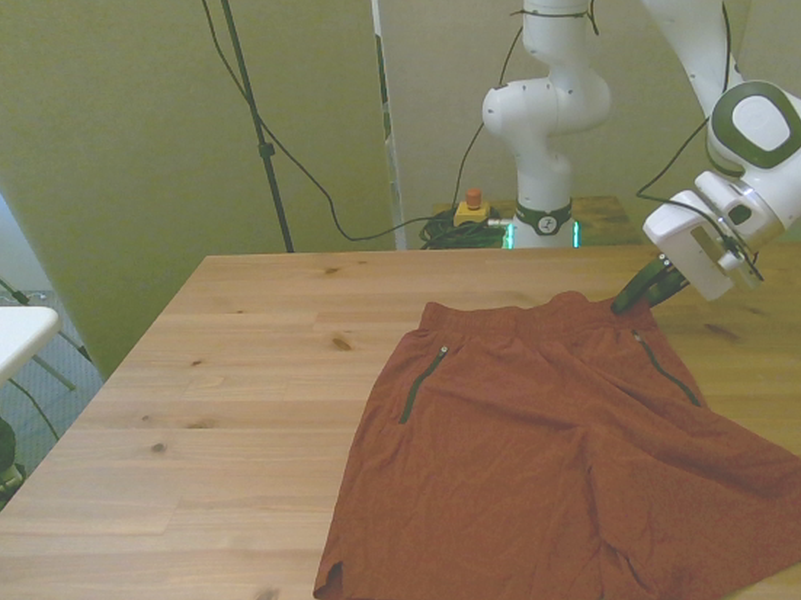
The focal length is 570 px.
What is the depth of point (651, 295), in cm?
77.1
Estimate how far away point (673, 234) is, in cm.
67.0
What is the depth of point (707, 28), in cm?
76.1
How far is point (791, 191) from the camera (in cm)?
65.9
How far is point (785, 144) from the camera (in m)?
0.648
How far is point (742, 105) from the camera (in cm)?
66.5
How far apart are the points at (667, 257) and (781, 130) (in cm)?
18.9
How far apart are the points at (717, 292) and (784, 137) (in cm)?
22.4
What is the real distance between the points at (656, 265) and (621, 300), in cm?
6.5
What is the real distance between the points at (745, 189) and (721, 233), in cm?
5.9
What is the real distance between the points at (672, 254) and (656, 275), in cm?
4.0
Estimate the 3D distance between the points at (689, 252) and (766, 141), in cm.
15.0
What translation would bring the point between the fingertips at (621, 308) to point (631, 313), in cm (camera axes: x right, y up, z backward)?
1.5, -0.6, -0.3
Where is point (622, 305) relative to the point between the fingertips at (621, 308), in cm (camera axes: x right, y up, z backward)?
-0.5, 0.5, 2.4
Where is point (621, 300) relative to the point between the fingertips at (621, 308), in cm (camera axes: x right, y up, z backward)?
-0.6, 1.2, 2.1
